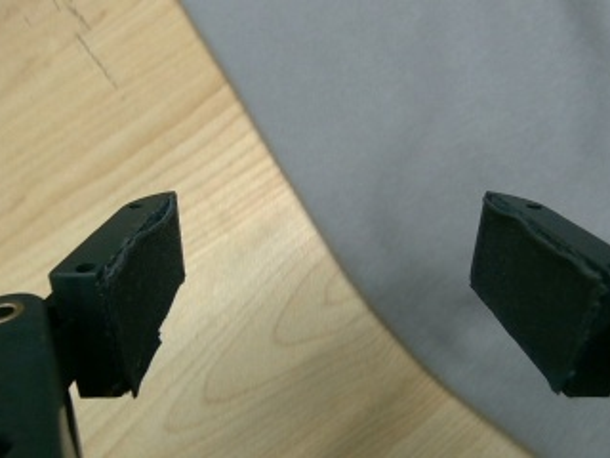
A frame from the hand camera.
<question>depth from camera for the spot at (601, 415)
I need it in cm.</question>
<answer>11.5 cm or so.</answer>
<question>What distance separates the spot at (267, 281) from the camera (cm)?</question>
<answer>Looks like 15.3 cm.</answer>
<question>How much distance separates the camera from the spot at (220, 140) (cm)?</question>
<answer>Maybe 18.7 cm.</answer>
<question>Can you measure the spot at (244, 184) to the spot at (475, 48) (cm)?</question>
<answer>~11.9 cm</answer>
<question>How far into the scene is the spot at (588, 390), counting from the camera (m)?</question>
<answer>Close to 0.075 m.</answer>
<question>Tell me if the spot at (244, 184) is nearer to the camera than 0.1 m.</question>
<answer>No.</answer>
